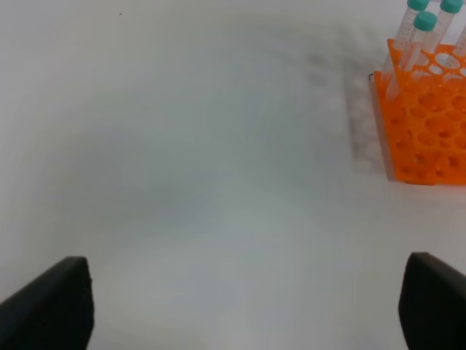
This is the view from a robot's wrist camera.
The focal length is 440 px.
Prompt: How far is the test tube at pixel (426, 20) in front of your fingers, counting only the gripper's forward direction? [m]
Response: The gripper's remaining advance to be level with the test tube at pixel (426, 20) is 0.356 metres.

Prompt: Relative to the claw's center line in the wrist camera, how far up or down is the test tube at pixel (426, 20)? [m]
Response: In end-effector coordinates, the vertical delta from the gripper's pointing axis to the test tube at pixel (426, 20) is 0.046 metres up.

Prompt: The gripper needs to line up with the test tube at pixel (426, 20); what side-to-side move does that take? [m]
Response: The left/right displacement of the test tube at pixel (426, 20) relative to the tool tip is 0.183 metres to the right.

